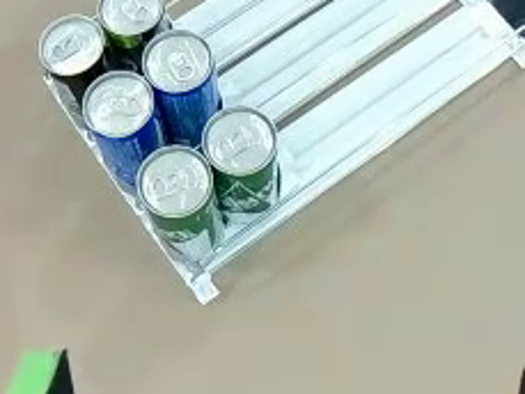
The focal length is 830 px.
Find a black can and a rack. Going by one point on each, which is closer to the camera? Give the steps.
Black can: at (69, 44), depth ≈ 61.2 cm
Rack: at (356, 33), depth ≈ 74.9 cm
Compare the depths: 61.2 < 74.9
Closer to the camera: black can
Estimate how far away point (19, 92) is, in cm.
73.5
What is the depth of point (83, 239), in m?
0.685
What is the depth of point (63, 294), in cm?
66.9
